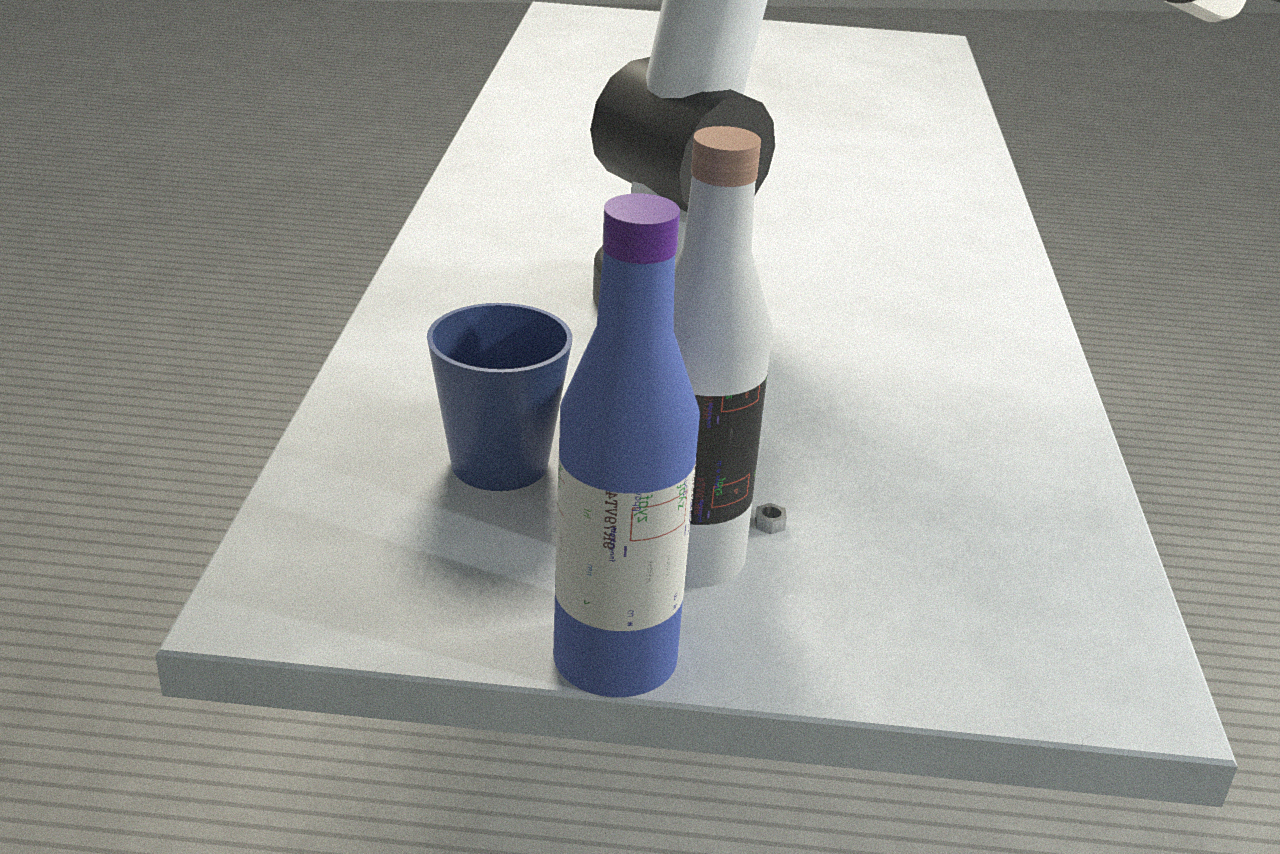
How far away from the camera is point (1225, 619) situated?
1.784 meters

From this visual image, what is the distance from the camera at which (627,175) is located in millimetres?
932

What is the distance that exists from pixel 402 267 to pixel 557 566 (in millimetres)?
443

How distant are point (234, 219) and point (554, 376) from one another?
205.9 cm

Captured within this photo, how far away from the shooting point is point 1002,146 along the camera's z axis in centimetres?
130.1

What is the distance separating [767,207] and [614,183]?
0.131m

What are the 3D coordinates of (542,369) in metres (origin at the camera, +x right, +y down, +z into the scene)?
(-0.052, -0.030, 0.740)

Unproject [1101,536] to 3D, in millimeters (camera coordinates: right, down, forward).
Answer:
(257, 61, 779)

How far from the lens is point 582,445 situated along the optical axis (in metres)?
0.584

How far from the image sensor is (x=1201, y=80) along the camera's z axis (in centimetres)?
372.4

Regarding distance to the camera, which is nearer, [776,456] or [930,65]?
[776,456]

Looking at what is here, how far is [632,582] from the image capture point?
613mm

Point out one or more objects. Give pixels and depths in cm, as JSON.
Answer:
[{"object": "nut", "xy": [770, 518], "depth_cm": 76.2}, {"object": "bottle", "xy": [722, 347], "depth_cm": 64.7}]

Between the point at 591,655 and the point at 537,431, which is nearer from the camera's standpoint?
the point at 591,655

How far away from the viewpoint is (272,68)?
3395mm

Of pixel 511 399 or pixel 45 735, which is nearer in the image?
pixel 511 399

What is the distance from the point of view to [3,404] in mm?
2055

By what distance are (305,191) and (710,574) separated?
224.0cm
